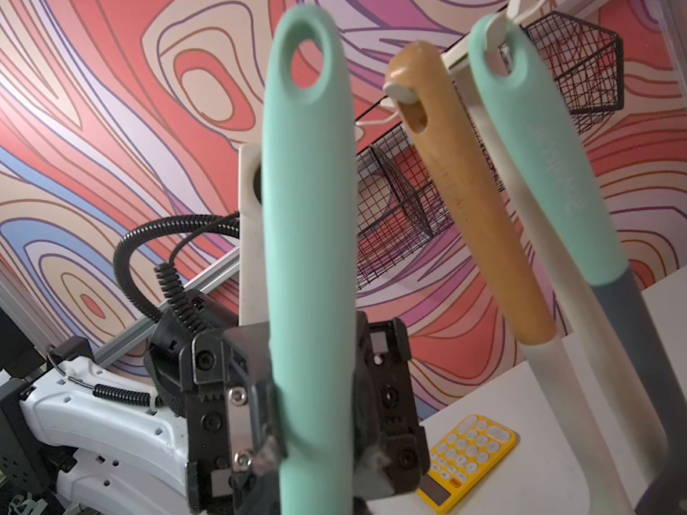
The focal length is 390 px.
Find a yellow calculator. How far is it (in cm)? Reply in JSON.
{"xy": [474, 447], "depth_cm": 51.9}
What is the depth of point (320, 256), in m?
0.065
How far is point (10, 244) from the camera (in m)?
0.615
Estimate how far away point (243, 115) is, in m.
0.565
